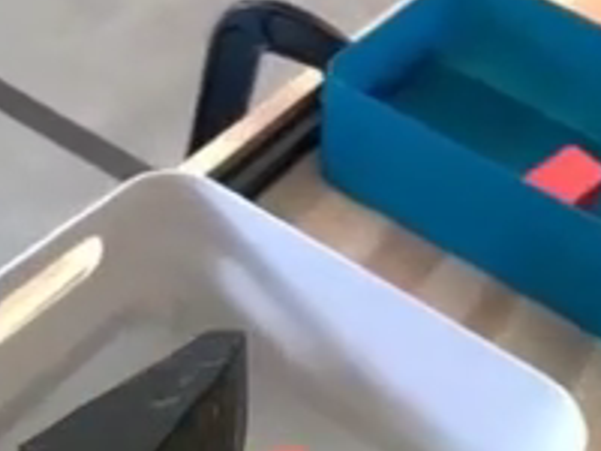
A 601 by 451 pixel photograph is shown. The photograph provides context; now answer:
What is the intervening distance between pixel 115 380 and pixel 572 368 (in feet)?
0.696

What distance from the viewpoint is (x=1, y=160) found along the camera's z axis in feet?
5.794

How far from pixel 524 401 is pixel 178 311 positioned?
0.153 meters

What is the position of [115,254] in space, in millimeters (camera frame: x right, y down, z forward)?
(-70, 11, 386)

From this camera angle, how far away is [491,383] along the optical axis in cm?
35.5

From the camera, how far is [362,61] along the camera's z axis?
52.5 cm

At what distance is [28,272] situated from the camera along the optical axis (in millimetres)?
344

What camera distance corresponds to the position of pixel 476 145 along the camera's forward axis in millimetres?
584

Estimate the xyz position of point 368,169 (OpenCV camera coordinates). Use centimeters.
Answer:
(3.6, -2.9, 50.3)

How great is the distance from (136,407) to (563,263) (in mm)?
405

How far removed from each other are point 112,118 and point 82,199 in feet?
0.823

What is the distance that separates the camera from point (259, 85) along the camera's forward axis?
2.076 ft

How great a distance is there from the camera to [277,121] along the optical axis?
0.532 metres

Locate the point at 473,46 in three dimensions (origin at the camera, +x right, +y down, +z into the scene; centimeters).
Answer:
(11.5, -11.8, 63.2)

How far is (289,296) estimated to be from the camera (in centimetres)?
39.0

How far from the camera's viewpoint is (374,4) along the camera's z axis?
2454mm
